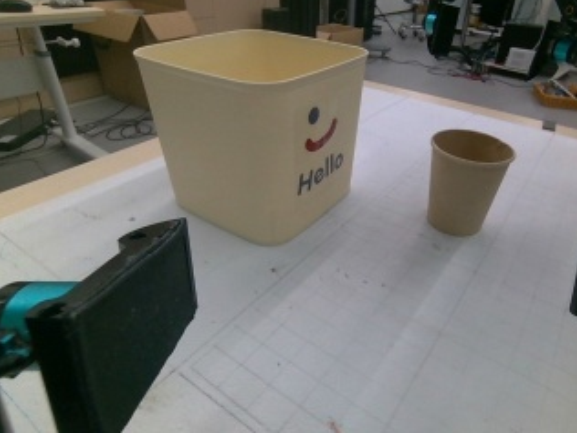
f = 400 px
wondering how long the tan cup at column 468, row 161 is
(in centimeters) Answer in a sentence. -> The longest visible dimension of the tan cup at column 468, row 161 is 9.8 centimeters.
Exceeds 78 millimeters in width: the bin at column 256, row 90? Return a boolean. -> true
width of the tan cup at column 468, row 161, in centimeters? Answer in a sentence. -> The real-world width of the tan cup at column 468, row 161 is close to 5.9 centimeters.
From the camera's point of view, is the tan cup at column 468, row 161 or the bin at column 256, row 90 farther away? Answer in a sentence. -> Of the bin at column 256, row 90 and the tan cup at column 468, row 161, the one farther from the camera is the tan cup.
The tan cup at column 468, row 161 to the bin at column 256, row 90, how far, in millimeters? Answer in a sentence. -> Measured in 3D, the distance from the tan cup at column 468, row 161 to the bin at column 256, row 90 is 179 millimeters.
